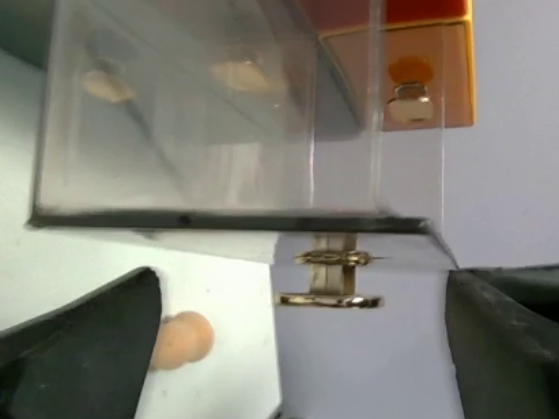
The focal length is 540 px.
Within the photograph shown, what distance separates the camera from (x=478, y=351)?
0.366 feet

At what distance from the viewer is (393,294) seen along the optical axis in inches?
25.17

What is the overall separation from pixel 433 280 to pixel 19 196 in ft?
1.53

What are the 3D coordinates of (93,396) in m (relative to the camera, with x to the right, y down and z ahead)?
(-0.037, 0.038, 0.109)

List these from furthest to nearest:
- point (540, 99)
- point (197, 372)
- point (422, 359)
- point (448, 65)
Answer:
point (422, 359) → point (540, 99) → point (197, 372) → point (448, 65)

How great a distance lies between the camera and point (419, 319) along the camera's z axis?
63.2cm

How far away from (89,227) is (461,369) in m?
0.09

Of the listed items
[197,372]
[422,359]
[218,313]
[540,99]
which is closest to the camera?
[197,372]

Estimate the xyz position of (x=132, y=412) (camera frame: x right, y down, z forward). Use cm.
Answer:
(-3.6, 4.9, 13.1)

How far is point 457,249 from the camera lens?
0.61 meters

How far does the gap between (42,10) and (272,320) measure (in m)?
0.45

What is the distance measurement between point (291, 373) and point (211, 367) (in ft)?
0.77

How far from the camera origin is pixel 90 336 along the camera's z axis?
108 mm

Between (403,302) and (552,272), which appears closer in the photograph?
(552,272)

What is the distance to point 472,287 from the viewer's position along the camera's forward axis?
12.0 centimetres

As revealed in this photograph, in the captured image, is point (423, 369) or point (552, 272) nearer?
point (552, 272)

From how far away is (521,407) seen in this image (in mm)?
87

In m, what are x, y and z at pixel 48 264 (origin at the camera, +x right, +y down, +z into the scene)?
(-0.131, 0.031, 0.312)

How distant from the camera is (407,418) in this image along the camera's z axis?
647mm

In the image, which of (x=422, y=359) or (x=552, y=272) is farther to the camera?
(x=422, y=359)

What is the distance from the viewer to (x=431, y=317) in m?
0.63

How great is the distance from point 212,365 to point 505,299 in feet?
1.32

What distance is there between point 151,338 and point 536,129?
0.55m
